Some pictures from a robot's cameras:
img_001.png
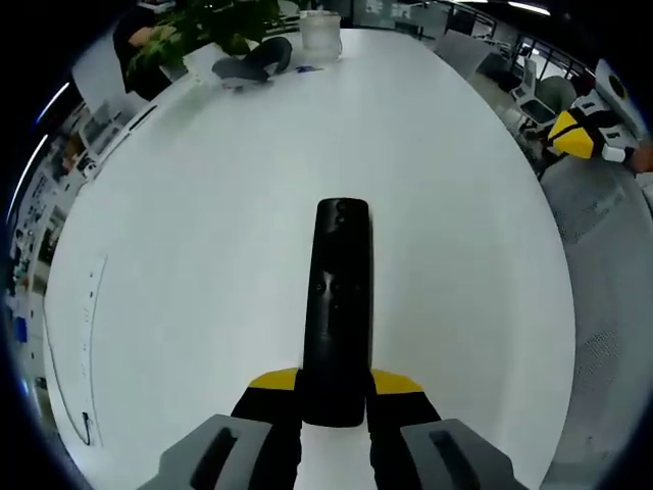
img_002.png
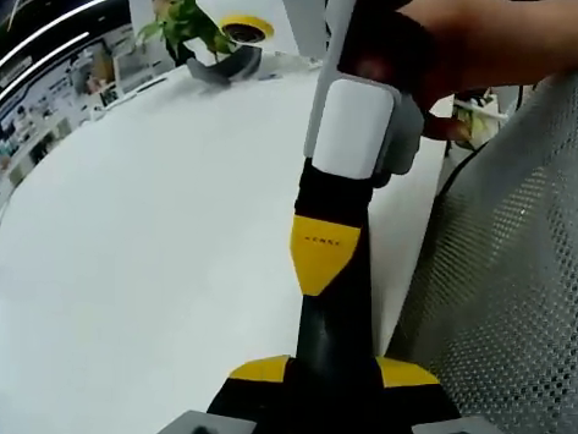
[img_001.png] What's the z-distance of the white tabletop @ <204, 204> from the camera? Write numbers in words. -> Eighteen centimetres
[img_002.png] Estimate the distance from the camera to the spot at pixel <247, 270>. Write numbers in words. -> Seventeen centimetres
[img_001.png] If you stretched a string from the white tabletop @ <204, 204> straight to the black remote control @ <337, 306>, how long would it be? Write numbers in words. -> Seventeen centimetres
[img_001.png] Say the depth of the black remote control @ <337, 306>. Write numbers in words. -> Twelve centimetres
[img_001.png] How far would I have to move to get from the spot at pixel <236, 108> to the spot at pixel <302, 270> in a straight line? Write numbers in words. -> Thirty centimetres
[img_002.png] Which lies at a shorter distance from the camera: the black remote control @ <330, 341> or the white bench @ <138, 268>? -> The black remote control
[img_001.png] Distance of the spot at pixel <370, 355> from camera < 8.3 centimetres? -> No
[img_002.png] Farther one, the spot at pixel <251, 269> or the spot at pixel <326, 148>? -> The spot at pixel <251, 269>
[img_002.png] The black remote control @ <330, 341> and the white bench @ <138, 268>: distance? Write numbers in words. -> Seventeen centimetres
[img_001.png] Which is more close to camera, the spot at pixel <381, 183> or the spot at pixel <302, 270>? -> The spot at pixel <302, 270>
